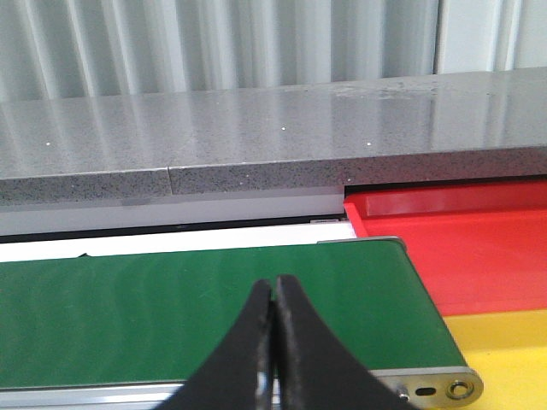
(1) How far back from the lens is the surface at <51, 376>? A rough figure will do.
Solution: 26 centimeters
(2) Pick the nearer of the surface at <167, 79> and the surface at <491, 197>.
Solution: the surface at <491, 197>
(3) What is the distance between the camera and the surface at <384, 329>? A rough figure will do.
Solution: 28 centimeters
